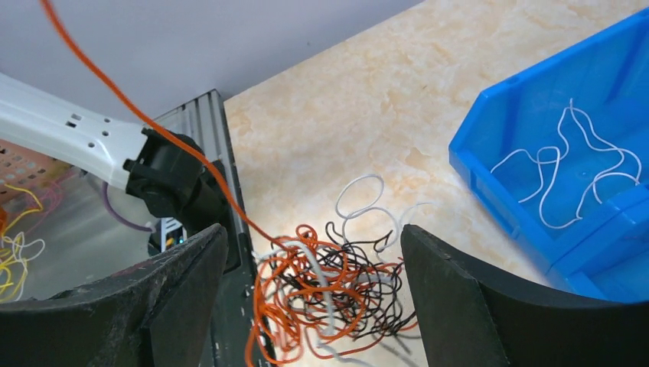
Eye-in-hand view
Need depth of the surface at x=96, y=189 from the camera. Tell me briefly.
60.9 cm, roughly.
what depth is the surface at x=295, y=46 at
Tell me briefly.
66.3 cm, roughly.
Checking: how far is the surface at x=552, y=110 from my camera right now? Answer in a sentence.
That's 35.4 cm.
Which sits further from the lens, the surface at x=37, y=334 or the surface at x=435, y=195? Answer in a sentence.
The more distant is the surface at x=435, y=195.
